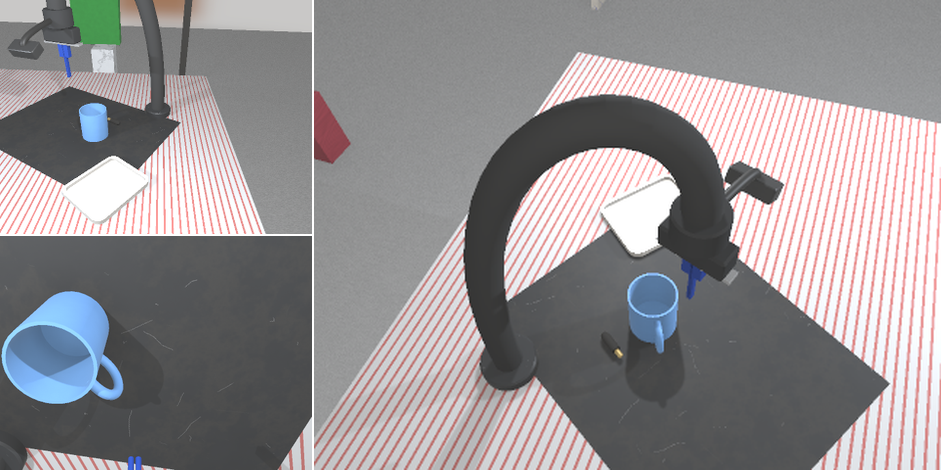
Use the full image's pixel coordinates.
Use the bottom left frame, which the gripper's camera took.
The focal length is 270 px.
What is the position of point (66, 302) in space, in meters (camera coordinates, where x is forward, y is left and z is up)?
(0.238, 0.082, 0.046)

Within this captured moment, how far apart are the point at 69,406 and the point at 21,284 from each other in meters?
0.16

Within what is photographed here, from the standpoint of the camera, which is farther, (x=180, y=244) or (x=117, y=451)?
(x=117, y=451)

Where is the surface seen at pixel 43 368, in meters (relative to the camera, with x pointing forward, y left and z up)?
(0.259, 0.113, -0.015)

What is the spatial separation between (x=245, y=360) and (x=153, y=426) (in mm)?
147

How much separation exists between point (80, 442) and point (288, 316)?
0.31m

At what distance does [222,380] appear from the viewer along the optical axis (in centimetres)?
33.1

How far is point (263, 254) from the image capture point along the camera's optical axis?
0.873ft

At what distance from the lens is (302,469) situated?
1.349ft

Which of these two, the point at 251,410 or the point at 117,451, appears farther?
the point at 117,451

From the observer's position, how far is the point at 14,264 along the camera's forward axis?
0.26 metres

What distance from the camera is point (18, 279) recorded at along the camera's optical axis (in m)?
0.26

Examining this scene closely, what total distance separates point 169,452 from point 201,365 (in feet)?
0.48

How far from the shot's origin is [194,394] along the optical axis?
13.39 inches

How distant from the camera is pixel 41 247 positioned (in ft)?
0.82

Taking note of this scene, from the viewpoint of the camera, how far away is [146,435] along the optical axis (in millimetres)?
368
